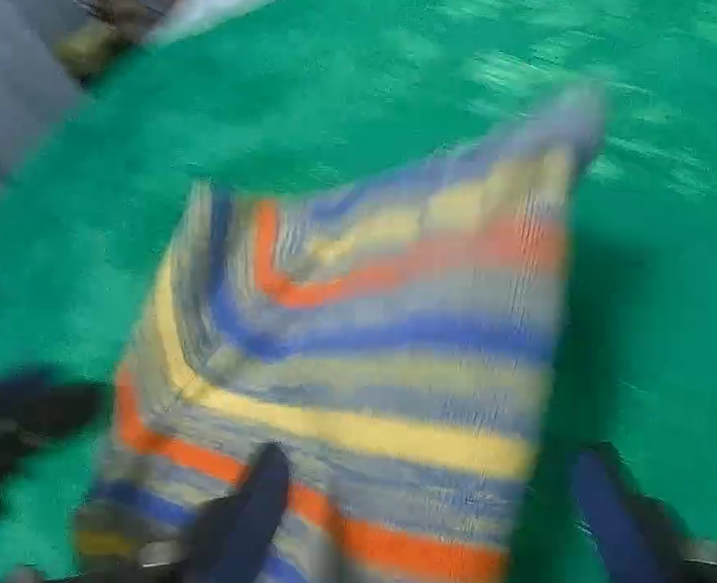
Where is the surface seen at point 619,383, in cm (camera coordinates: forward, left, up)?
(16.7, -9.5, -3.3)

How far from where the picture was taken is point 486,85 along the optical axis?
12.92 inches

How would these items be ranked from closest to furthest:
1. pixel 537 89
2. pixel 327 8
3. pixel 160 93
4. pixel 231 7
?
pixel 537 89, pixel 327 8, pixel 160 93, pixel 231 7

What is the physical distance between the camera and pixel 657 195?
0.208 metres

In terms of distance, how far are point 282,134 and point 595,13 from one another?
28.2cm

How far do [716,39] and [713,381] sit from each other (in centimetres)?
27.5

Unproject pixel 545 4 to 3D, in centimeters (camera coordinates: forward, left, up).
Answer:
(38.8, -16.0, 26.5)

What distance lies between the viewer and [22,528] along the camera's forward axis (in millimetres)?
270

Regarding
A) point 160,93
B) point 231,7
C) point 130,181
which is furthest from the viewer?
point 231,7

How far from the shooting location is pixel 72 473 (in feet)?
0.912

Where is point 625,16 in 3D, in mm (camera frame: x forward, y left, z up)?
(327, -206, 229)

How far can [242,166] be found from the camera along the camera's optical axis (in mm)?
404

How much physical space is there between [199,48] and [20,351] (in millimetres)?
615

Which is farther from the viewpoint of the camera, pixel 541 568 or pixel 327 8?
pixel 327 8

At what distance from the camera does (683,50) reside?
27.0cm

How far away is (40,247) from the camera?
1.796 ft

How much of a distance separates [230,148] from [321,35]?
0.218 metres

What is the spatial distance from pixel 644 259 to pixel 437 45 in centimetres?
29.9

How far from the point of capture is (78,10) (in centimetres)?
173.6

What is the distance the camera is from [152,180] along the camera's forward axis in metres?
0.485

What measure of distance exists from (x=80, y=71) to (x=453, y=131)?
1.943 metres

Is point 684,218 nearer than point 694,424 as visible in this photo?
No

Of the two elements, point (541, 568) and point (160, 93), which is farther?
point (160, 93)
